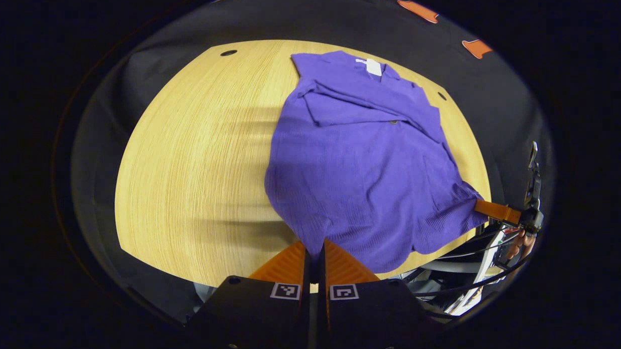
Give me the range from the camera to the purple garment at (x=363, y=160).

0.245 m

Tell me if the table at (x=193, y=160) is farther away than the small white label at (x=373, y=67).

no

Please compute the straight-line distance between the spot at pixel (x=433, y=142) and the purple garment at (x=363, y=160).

0.231 m

